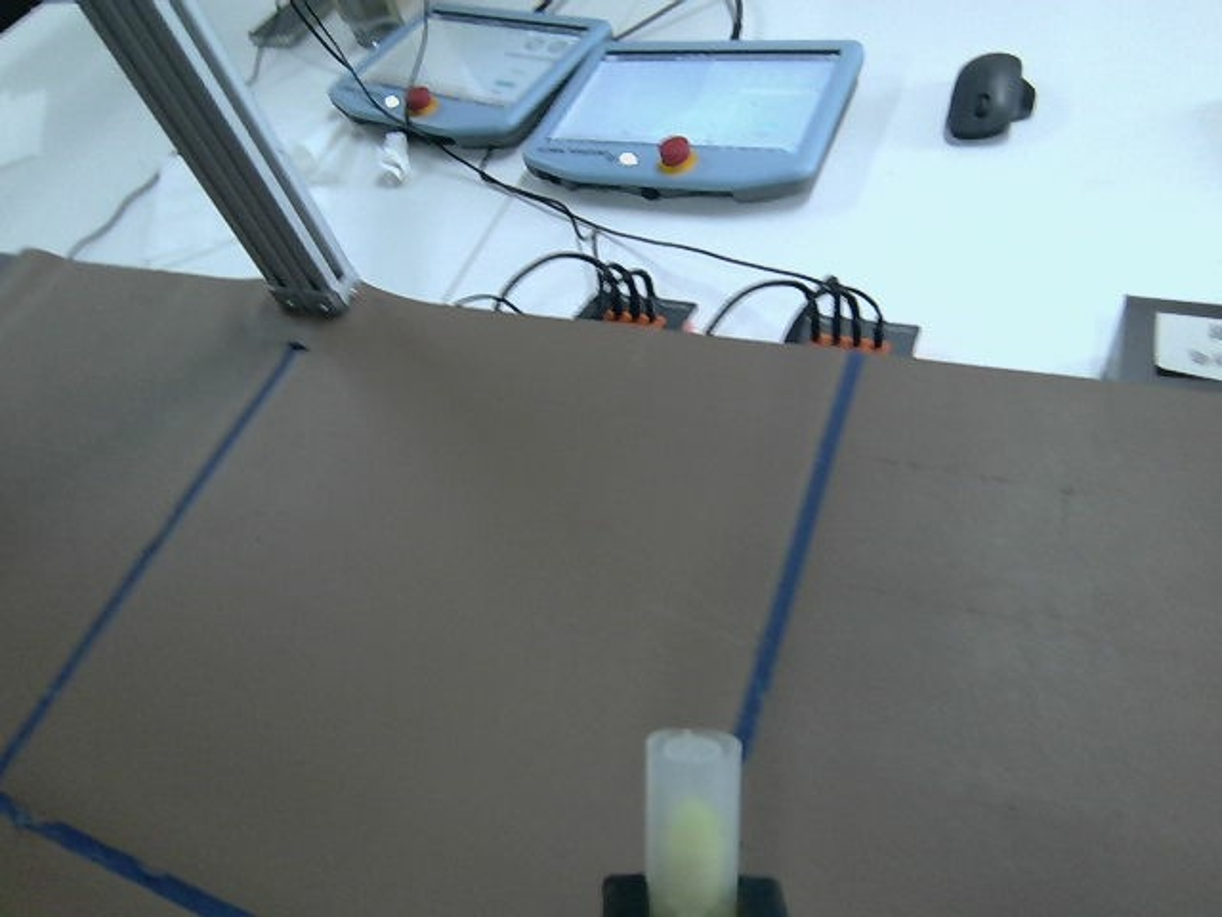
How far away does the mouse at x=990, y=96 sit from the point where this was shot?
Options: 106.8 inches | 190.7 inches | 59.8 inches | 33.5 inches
33.5 inches

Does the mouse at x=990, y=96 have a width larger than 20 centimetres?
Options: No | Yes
No

